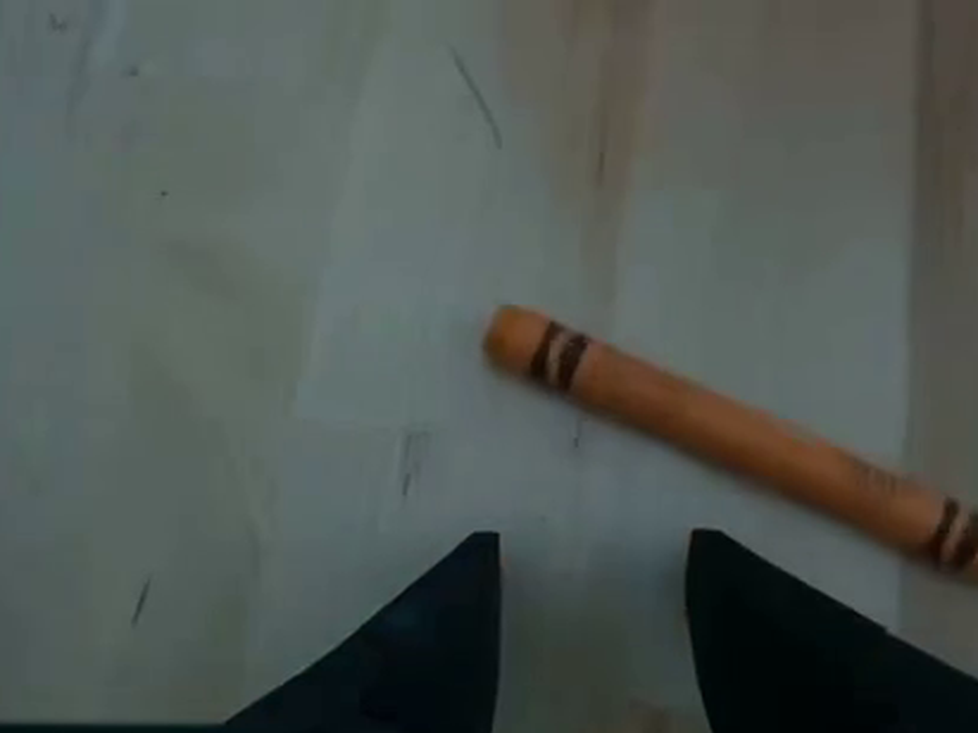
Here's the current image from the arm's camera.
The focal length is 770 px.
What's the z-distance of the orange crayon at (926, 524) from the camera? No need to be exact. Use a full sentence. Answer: The distance from the camera to the orange crayon at (926, 524) comes out to 4 in.
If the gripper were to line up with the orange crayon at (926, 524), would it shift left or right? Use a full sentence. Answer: Aligning the TCP with the orange crayon at (926, 524) requires a shift to the right.
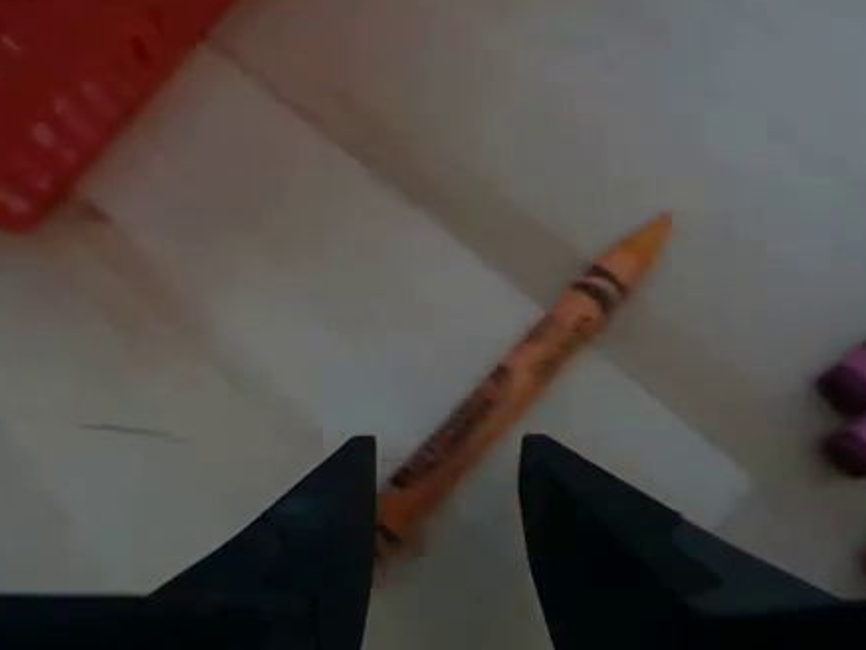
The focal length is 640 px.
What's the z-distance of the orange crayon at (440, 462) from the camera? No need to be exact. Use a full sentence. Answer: The distance from the camera to the orange crayon at (440, 462) comes out to 5 in.
